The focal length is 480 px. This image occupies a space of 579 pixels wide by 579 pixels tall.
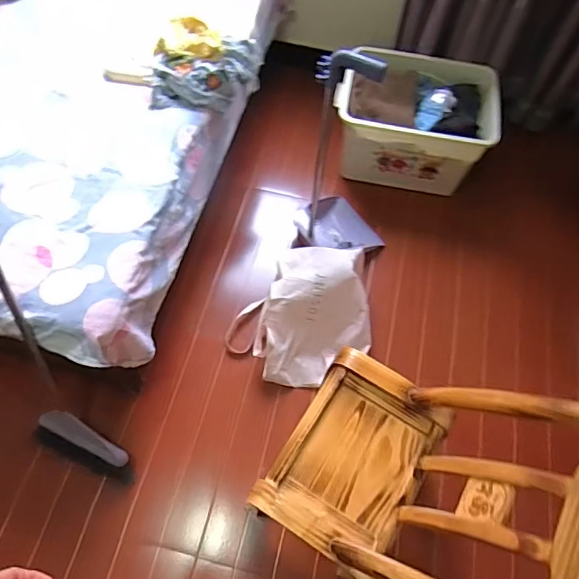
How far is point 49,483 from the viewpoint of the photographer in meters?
1.200

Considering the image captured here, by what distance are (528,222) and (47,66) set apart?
147.1 cm

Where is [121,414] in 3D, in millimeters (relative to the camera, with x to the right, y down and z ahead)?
(-449, 334, 1289)

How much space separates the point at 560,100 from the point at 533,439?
3.454 ft

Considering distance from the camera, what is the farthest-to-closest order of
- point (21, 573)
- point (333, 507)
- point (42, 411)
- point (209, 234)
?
point (209, 234)
point (42, 411)
point (333, 507)
point (21, 573)

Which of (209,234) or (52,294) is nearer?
(52,294)

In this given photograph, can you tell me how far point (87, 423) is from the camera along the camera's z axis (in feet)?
4.125

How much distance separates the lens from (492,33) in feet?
4.604

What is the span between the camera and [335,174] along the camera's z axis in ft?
5.193

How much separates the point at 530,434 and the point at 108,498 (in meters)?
1.107

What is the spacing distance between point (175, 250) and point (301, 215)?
428mm

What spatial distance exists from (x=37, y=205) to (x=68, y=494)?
2.322 feet

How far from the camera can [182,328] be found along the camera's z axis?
1413 mm

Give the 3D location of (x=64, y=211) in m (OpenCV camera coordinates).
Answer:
(-0.515, -0.178, 1.102)

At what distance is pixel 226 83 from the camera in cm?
124.8

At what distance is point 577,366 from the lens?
1381 millimetres

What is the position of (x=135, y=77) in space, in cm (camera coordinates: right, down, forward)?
(-39.8, -54.5, 124.2)

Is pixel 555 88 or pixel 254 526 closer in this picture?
pixel 254 526

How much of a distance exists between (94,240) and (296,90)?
0.900 metres

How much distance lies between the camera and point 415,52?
1514mm

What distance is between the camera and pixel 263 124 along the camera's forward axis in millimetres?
1599

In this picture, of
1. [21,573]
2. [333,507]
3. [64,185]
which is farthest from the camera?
[64,185]
